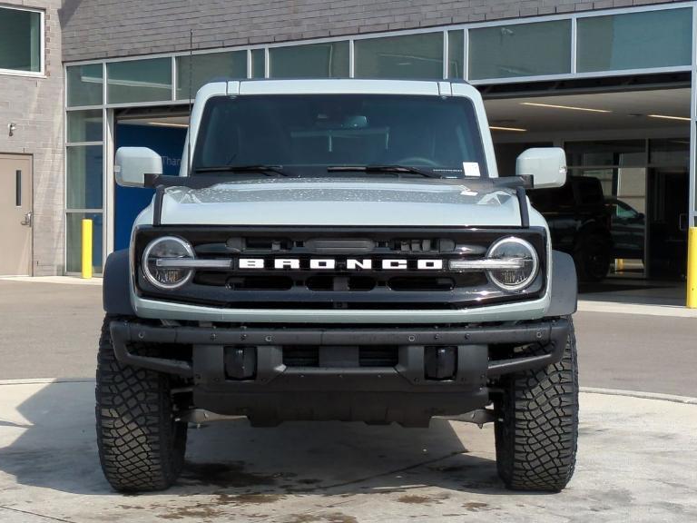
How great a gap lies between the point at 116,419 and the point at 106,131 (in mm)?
19552

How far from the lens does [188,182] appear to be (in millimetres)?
6097

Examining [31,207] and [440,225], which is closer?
[440,225]

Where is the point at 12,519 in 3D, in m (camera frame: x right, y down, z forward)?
(-1.38, 1.06, 5.22)

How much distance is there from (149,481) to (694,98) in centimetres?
1302

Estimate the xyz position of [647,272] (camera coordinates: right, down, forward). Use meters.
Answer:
(6.58, 0.25, 28.08)

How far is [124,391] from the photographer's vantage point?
5.51 meters

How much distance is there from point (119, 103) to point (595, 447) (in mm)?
18496

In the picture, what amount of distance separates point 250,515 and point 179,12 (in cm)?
1854

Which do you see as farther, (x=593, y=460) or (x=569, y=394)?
(x=593, y=460)

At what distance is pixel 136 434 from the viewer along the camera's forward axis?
18.0ft

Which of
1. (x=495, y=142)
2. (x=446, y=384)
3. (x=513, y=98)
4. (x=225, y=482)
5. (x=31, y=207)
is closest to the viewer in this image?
(x=446, y=384)

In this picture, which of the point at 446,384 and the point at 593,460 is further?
the point at 593,460

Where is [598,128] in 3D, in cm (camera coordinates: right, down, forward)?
(538, -286, 2747)

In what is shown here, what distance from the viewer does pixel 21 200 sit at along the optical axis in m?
24.5

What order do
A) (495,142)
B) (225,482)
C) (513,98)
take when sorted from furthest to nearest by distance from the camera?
(495,142), (513,98), (225,482)

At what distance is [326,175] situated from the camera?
625 cm

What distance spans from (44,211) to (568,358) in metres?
20.4

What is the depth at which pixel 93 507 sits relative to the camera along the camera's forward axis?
18.0ft

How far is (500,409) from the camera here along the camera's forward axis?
5.77 meters

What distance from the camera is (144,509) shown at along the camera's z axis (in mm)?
5464

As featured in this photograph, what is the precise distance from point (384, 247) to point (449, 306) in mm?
357

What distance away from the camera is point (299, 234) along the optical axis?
16.9 ft
